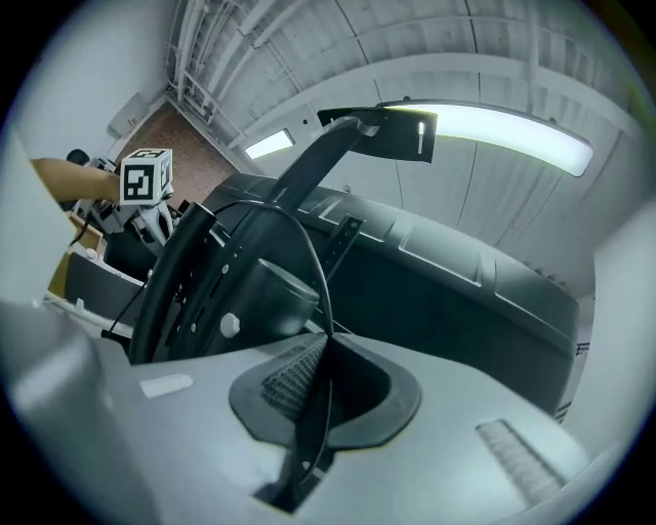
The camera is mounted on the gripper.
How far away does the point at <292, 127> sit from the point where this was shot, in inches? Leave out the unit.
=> 60
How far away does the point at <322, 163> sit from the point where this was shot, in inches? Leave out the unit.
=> 7
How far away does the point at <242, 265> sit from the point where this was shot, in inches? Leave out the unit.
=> 6
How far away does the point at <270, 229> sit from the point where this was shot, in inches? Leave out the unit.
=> 6
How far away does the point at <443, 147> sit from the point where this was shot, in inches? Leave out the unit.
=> 36
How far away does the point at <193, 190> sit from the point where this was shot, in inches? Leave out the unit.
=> 91
